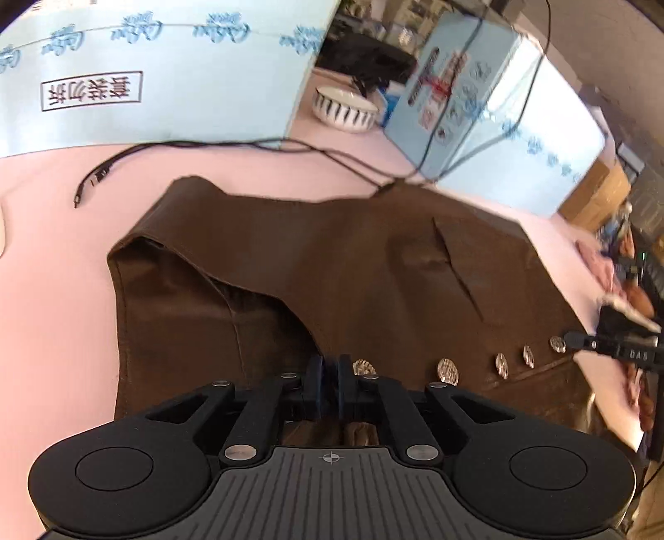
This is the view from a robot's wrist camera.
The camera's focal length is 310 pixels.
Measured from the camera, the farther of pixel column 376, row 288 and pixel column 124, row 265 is pixel column 376, row 288.
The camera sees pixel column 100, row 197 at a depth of 0.207 m.
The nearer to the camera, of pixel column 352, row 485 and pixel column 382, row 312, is pixel column 352, row 485.
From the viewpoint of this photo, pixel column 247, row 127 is 0.308 m away.
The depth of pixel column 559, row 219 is 0.713 m.
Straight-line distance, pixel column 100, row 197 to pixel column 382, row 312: 0.254 m.
